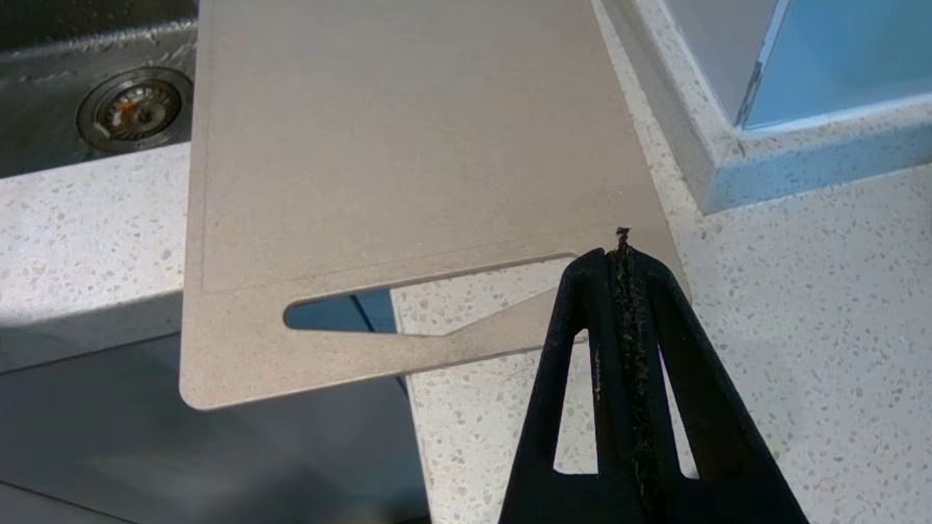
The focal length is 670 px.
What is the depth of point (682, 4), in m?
0.327
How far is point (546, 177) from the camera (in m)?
0.360
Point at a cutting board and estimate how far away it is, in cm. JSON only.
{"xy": [417, 150], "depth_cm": 36.9}
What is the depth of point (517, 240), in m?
0.343
